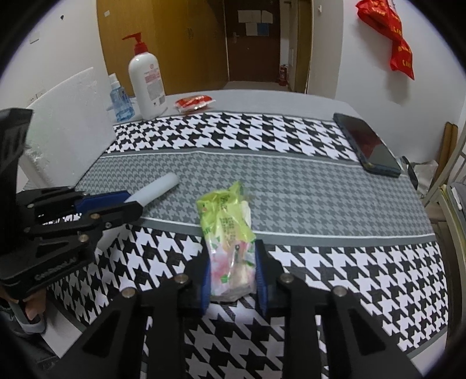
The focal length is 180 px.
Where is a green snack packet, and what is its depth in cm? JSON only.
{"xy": [229, 230], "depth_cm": 10.9}
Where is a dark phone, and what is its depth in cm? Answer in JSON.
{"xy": [368, 146], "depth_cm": 20.6}
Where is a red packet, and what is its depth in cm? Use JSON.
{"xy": [194, 103], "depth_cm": 30.0}
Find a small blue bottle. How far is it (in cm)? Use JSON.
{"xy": [119, 102], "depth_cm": 31.8}
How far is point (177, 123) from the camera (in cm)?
29.0
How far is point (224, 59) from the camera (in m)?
2.65
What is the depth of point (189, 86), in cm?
159.1
